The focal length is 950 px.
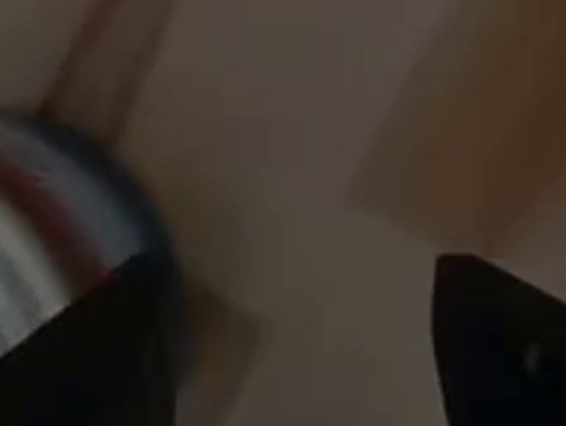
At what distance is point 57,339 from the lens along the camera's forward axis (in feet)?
0.27

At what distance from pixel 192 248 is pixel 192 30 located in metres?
0.04

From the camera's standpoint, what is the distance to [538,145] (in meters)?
0.15

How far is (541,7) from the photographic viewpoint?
0.14 metres

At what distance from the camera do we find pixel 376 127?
6.10 inches

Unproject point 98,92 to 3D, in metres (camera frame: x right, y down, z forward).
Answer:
(-0.033, -0.021, 0.166)

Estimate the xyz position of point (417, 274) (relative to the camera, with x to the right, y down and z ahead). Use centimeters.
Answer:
(2.2, 1.0, 15.9)

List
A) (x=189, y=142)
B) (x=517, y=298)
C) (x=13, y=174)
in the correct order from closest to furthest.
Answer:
1. (x=517, y=298)
2. (x=13, y=174)
3. (x=189, y=142)

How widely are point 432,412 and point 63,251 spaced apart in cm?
6.8

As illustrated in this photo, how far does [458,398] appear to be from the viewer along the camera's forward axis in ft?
0.33

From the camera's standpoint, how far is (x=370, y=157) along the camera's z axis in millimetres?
156

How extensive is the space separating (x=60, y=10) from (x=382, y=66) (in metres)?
0.06

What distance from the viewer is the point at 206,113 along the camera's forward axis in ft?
0.53

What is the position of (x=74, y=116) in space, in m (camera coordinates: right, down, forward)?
(-0.038, -0.017, 0.169)

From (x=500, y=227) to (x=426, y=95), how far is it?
0.02m

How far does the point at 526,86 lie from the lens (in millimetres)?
147

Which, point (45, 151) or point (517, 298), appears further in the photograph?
point (45, 151)

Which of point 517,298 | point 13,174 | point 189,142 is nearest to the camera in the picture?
point 517,298

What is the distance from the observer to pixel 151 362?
89 millimetres

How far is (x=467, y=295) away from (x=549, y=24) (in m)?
0.06

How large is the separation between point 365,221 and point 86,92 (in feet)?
0.18

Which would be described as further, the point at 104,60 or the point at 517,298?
the point at 104,60
